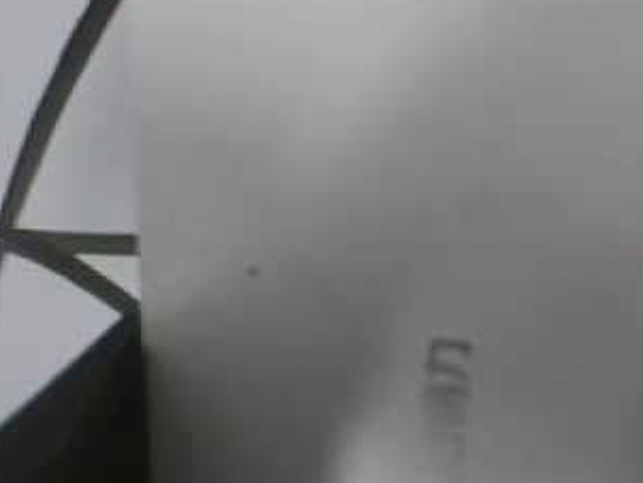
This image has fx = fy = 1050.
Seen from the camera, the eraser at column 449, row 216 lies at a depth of 9.7 cm.
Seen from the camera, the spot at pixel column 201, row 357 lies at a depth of 10.6 cm.
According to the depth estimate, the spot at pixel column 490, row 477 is 10.3 cm from the camera.
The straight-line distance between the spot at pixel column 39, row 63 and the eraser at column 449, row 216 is 7.6 cm.
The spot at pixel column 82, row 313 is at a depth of 16.0 cm.
